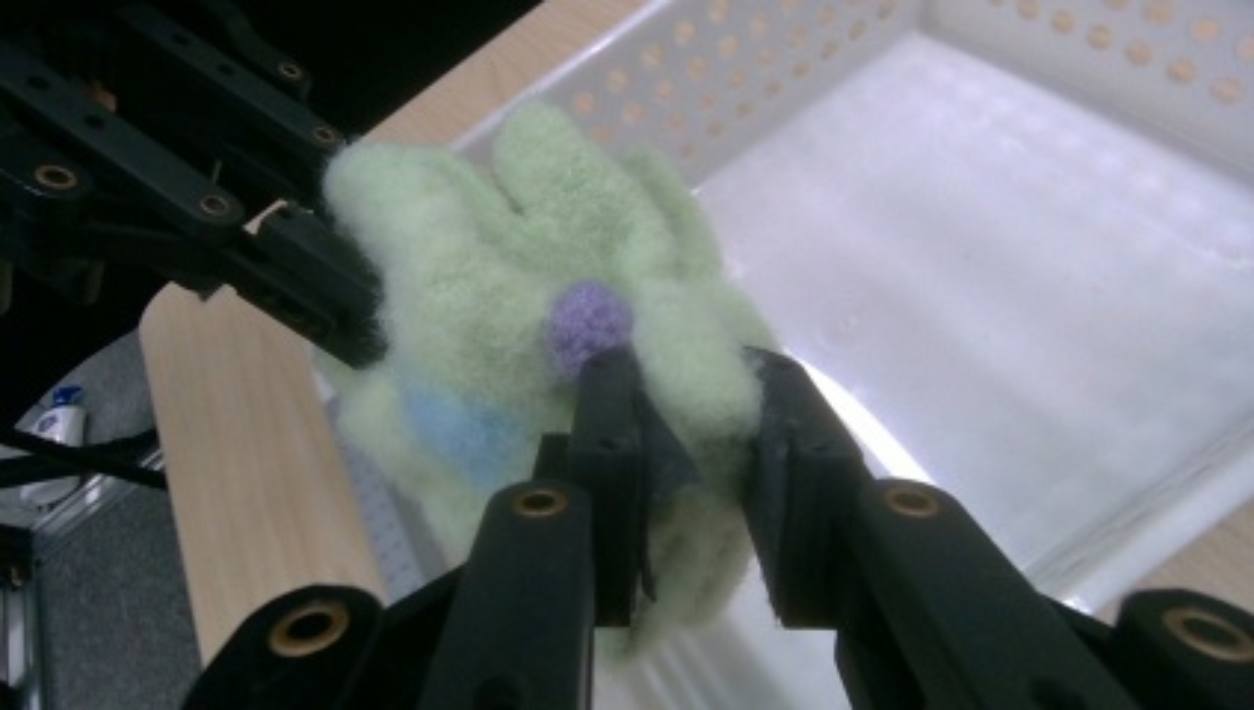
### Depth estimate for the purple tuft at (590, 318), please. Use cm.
That's 9.4 centimeters.

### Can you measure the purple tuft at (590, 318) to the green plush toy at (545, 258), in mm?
16 millimeters

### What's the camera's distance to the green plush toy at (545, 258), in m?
Roughly 0.104 meters.

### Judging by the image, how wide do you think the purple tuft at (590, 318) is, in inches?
Around 0.5 inches across.

